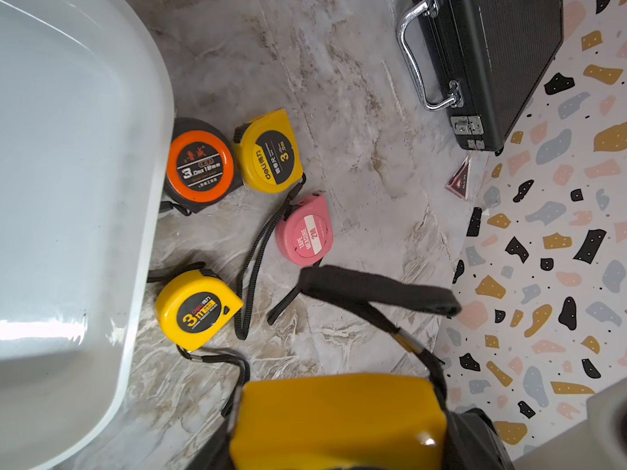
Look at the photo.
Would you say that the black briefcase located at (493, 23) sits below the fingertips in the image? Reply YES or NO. NO.
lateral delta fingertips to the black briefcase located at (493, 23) 6.2in to the right.
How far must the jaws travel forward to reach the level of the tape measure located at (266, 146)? 7.4in.
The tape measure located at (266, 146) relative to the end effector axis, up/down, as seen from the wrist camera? 2.2in up.
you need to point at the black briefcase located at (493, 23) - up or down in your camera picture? Up.
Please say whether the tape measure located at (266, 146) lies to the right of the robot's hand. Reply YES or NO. NO.
